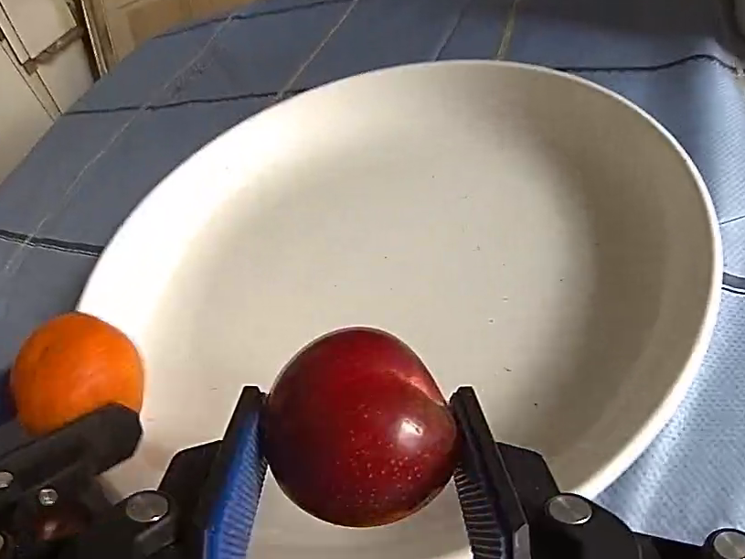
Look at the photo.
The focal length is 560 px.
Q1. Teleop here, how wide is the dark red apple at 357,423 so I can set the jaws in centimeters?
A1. From the image, the width of the dark red apple at 357,423 is estimated at 3.6 cm.

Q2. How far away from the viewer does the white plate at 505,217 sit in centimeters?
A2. The white plate at 505,217 appears at a camera distance of 23.6 cm.

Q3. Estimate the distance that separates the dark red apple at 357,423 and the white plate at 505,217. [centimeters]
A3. A string stretched from the dark red apple at 357,423 to the white plate at 505,217 would measure 15.8 cm.

